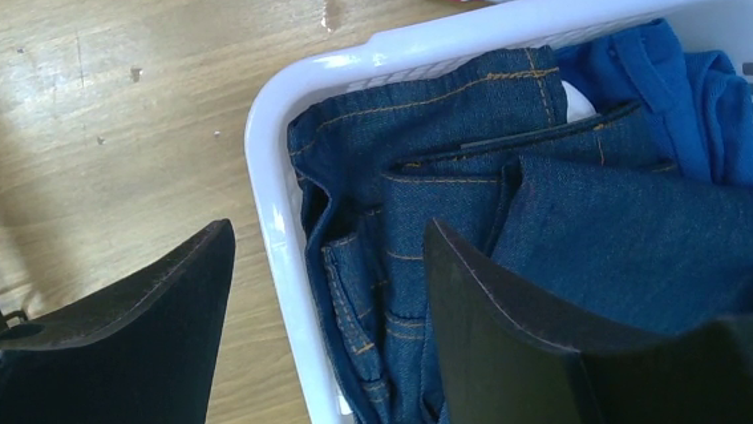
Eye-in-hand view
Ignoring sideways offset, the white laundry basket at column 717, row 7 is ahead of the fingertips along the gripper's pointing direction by 0.129 metres.
